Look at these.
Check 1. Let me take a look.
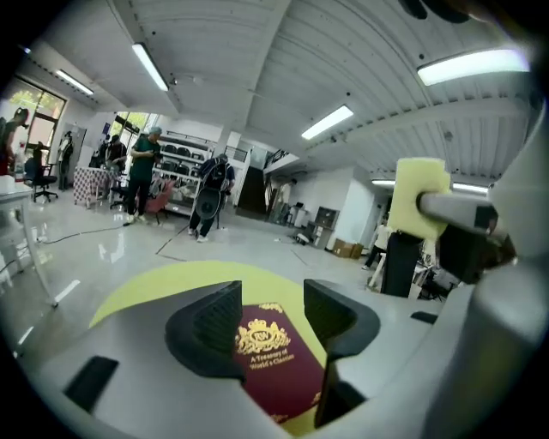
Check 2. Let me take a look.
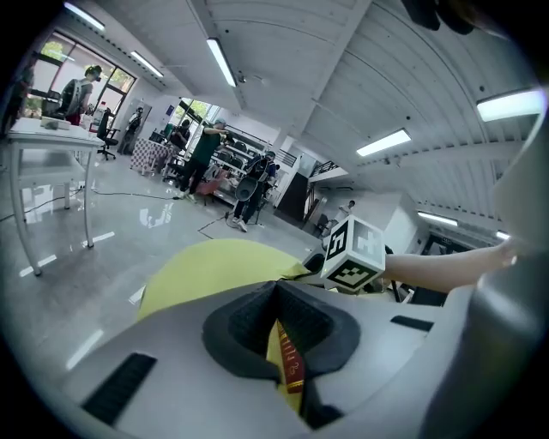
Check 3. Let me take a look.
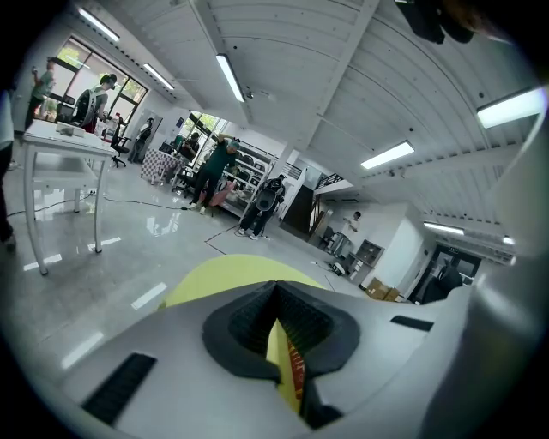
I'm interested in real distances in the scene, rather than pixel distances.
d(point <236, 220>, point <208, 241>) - 1.57 meters
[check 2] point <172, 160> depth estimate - 2.65 meters
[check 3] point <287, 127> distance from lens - 3.00 meters
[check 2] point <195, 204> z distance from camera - 2.31 meters
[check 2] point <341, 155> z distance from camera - 3.37 meters
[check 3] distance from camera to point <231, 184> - 2.93 meters
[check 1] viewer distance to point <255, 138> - 3.33 meters
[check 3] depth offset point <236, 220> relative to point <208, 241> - 1.55 meters
